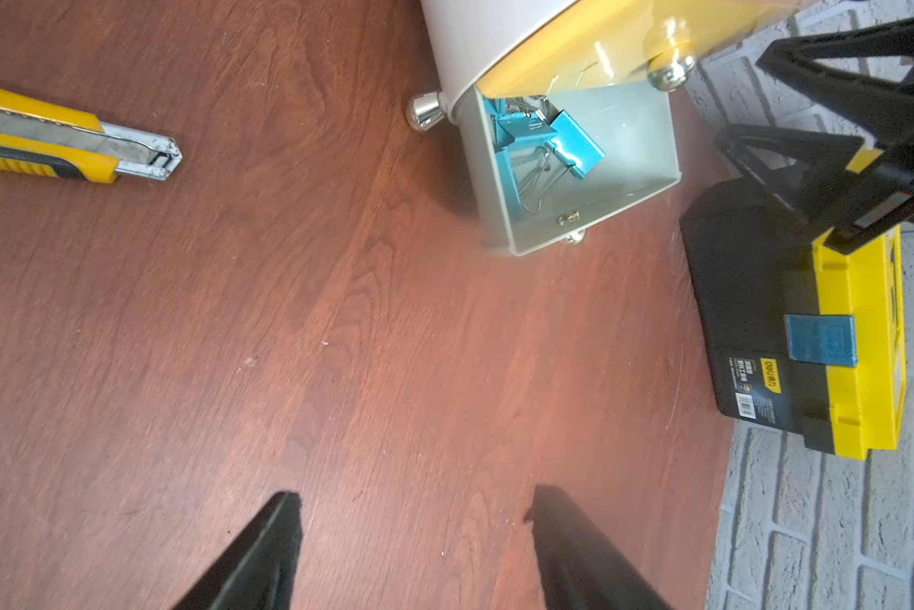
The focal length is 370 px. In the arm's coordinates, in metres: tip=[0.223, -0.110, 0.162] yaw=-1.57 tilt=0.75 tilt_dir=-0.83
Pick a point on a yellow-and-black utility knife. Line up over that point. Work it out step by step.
Yellow-and-black utility knife: at (78, 154)
Spot straight below the gripper: (278, 383)
Error right in the picture ~ -0.088 m
Error up in the picture ~ 0.107 m
Picture right, in the arm's axes = (cos(yaw), sin(yaw)) = (cos(-1.57), sin(-1.57)) = (0.001, -1.000)
Picture up, in the arm's axes = (-sin(yaw), cos(yaw)) = (1.000, 0.001)
Move = error right * picture right + error up * picture up = -0.088 * (0.001, -1.000) + 0.107 * (1.000, 0.001) = (0.107, 0.088) m
Target = tip + move = (0.223, -0.110) + (0.107, 0.088) = (0.330, -0.022) m
Length of the move = sqrt(0.107**2 + 0.088**2) = 0.139 m
Lined up already (within 0.02 m)? 0.139 >= 0.02, so no
